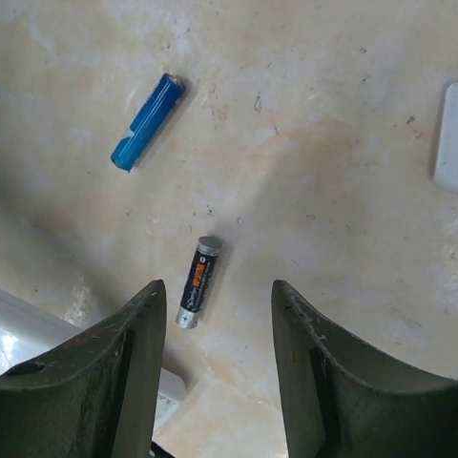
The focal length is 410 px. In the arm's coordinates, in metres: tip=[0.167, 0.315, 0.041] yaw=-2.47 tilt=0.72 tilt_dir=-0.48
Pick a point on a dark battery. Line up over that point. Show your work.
Dark battery: pixel (208, 247)
Where the gripper would land: (242, 267)
Error right in the image ≈ -0.011 m
Error up in the image ≈ 0.010 m
Image right, in the arm's axes = (cos(yaw), sin(yaw)) = (cos(-2.47), sin(-2.47)) = (-0.783, -0.622)
Image up, in the arm's axes = (-sin(yaw), cos(yaw)) = (0.622, -0.783)
Move = error right × image right + error up × image up = -0.011 × (-0.783, -0.622) + 0.010 × (0.622, -0.783) = (0.015, -0.001) m
Target = tip + move = (0.167, 0.315) + (0.015, -0.001) = (0.182, 0.314) m
Distance to move = √(0.015² + (-0.001)²) = 0.015 m
Already lined up (within 0.02 m)? 0.015 < 0.02, so yes
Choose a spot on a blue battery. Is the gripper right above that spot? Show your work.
Blue battery: pixel (169, 91)
Where the gripper would land: (242, 267)
Error right in the image ≈ -0.027 m
Error up in the image ≈ 0.071 m
Image right, in the arm's axes = (cos(yaw), sin(yaw)) = (cos(-2.47), sin(-2.47)) = (-0.783, -0.622)
Image up, in the arm's axes = (-sin(yaw), cos(yaw)) = (0.622, -0.783)
Move = error right × image right + error up × image up = -0.027 × (-0.783, -0.622) + 0.071 × (0.622, -0.783) = (0.065, -0.039) m
Target = tip + move = (0.167, 0.315) + (0.065, -0.039) = (0.232, 0.276) m
Distance to move = √(0.065² + (-0.039)²) = 0.076 m
Lined up (within 0.02 m)? 0.076 ≥ 0.02, so no
